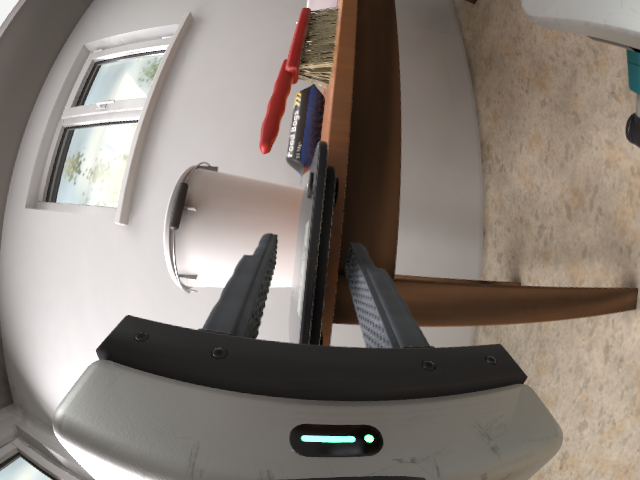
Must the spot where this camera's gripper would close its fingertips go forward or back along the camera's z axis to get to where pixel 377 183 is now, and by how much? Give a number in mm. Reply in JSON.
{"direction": "forward", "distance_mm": 91}

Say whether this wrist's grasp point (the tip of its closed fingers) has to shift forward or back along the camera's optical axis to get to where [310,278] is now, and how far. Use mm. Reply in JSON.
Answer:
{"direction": "back", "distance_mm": 52}

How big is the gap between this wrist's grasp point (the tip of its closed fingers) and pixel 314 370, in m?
0.144

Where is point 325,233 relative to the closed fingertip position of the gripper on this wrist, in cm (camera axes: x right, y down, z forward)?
(0.9, -1.4, -3.7)

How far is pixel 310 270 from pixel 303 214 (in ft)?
0.365

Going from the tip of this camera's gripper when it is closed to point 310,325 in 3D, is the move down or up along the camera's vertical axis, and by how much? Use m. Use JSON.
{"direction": "down", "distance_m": 0.039}

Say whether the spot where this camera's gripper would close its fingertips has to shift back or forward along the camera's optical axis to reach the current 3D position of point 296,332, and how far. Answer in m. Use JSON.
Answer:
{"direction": "back", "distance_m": 0.025}

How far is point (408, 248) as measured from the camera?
100.8cm

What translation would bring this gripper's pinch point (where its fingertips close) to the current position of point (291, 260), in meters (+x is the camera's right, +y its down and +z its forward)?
(-0.046, 0.027, 0.298)

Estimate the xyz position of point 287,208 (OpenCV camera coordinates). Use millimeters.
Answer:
(-60, -58, 508)

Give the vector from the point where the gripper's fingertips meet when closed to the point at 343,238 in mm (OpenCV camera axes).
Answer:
(30, -11, 83)

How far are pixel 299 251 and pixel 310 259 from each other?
102mm

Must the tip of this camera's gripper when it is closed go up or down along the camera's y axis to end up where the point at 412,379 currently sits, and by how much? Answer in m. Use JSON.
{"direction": "down", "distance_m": 0.027}

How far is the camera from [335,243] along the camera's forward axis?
0.792ft

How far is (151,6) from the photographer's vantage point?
3.325 ft

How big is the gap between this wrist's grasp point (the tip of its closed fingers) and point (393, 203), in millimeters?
135

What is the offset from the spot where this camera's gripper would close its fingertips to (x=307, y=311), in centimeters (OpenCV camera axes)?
(-0.1, 3.0, -5.4)

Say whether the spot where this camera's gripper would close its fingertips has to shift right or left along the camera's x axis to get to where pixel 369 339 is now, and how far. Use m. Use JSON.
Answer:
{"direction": "right", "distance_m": 0.029}

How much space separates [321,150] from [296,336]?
0.397ft

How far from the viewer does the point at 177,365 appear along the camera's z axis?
5.9 cm
